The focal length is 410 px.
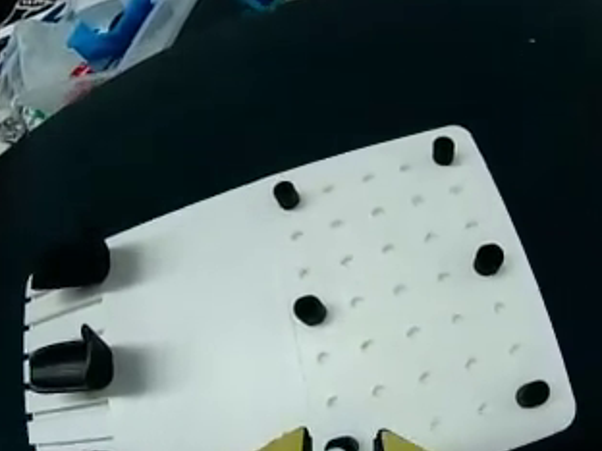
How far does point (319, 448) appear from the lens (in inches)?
5.99

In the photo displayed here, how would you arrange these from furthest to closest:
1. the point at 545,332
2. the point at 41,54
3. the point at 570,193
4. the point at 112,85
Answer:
the point at 41,54, the point at 112,85, the point at 570,193, the point at 545,332

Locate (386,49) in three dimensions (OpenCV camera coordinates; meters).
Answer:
(0.055, -0.122, 0.255)

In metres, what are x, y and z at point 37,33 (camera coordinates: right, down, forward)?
(-0.641, -0.482, 0.754)

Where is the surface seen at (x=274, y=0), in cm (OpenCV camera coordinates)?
(-9.7, -70.4, 113.2)

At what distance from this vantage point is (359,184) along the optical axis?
201 millimetres

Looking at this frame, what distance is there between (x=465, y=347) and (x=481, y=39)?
20.9cm

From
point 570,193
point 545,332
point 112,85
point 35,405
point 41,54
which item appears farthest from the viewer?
point 41,54

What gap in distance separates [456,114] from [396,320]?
126 millimetres

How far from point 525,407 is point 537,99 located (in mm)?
177

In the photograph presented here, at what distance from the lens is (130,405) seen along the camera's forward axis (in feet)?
0.600

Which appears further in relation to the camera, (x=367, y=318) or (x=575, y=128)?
(x=575, y=128)

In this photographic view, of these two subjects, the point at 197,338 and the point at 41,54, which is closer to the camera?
the point at 197,338

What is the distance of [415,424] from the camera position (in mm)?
146

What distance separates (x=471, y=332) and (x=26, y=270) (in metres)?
0.306

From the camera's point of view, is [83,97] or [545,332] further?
[83,97]

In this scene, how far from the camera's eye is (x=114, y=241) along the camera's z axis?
0.758 feet

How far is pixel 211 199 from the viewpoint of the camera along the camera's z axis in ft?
0.727

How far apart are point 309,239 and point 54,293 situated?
0.569 feet

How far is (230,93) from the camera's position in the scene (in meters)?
0.273

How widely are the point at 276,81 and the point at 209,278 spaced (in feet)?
0.468

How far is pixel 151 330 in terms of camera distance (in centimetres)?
19.8

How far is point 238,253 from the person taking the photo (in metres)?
0.202
